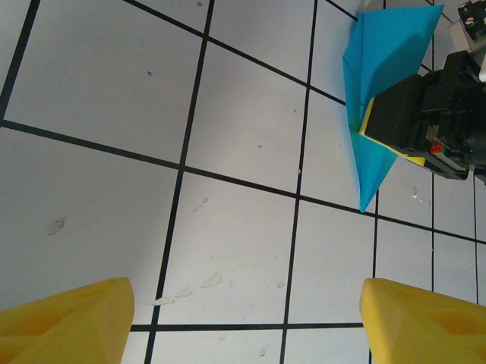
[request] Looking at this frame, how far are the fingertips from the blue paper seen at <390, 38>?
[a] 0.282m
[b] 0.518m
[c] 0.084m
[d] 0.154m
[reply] a
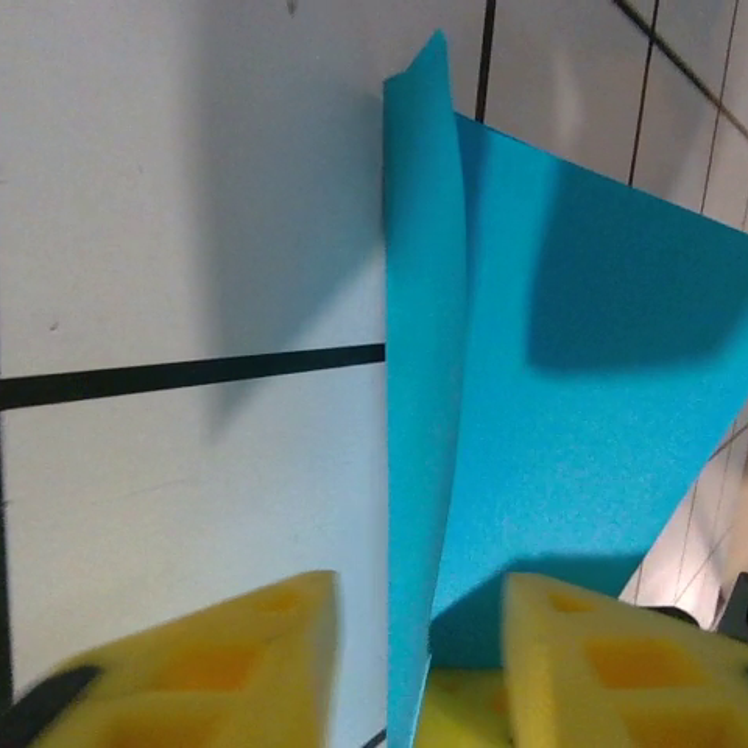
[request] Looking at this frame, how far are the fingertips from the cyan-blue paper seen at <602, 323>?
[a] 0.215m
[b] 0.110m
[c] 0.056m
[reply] c
